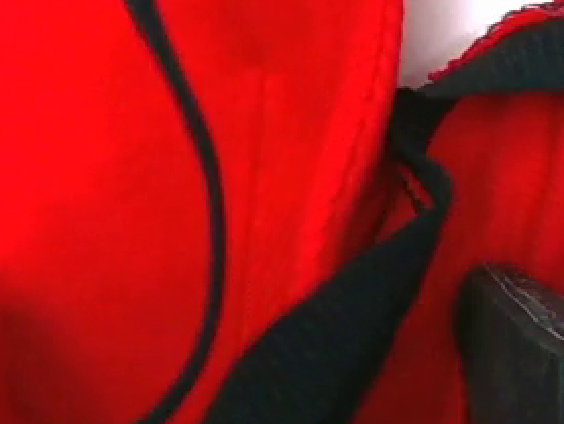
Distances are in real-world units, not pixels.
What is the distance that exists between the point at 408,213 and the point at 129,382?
55 mm

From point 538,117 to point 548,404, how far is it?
51 mm

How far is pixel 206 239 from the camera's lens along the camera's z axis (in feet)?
0.48

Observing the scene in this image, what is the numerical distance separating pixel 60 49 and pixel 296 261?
5.4cm

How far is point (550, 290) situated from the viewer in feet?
0.43

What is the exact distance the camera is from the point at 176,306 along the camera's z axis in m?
0.15

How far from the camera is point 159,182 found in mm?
146

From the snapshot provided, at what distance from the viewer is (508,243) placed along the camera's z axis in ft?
0.46

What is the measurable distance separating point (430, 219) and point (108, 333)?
5.8 centimetres

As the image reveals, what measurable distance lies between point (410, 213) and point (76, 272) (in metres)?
0.06

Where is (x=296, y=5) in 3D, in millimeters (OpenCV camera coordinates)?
(2, -33, 141)

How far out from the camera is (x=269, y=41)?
0.14m

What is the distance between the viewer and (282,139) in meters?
0.14

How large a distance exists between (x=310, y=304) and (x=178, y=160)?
0.113 feet

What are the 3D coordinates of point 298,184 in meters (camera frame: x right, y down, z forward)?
(0.002, -0.004, 0.140)

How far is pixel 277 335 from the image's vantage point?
5.11 inches

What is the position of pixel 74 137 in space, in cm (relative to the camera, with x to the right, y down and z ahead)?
(-3.5, -1.3, 14.9)

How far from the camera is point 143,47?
0.476ft
